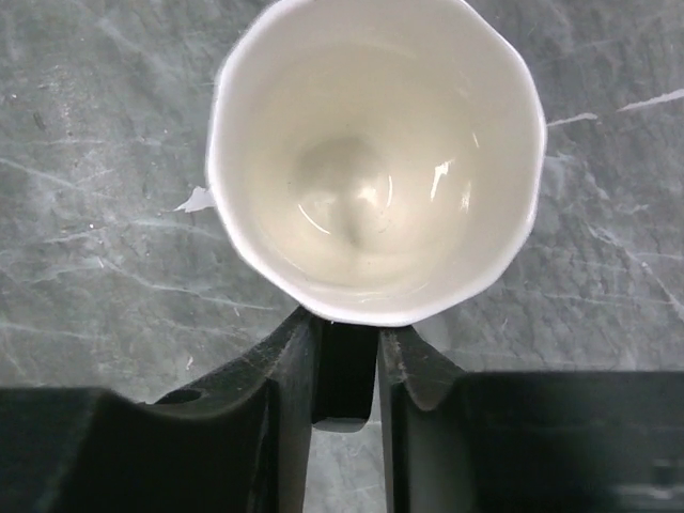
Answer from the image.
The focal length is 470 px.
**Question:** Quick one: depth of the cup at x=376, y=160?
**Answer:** 15.0 cm.

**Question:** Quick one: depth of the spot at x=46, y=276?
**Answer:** 21.1 cm.

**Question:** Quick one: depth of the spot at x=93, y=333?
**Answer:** 21.4 cm.

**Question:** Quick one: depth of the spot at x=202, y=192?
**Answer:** 21.5 cm.

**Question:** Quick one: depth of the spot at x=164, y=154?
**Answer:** 21.3 cm.

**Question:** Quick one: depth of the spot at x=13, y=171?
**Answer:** 20.7 cm.

